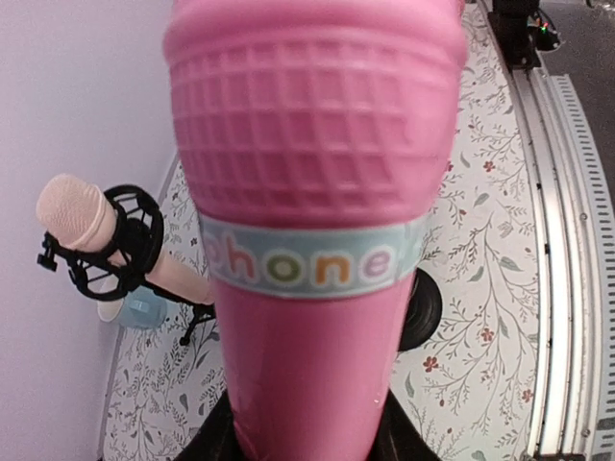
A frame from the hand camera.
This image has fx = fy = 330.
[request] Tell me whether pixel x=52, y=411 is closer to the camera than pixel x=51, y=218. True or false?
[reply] False.
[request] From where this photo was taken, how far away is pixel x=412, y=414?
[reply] Around 13.1 in.
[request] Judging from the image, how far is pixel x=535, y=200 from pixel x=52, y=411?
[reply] Around 35.4 in.
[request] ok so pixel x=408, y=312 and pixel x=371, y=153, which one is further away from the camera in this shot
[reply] Pixel x=408, y=312.
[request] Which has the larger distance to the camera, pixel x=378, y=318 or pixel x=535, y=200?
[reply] Pixel x=535, y=200.
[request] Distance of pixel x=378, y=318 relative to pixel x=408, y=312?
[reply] Around 13.9 in.
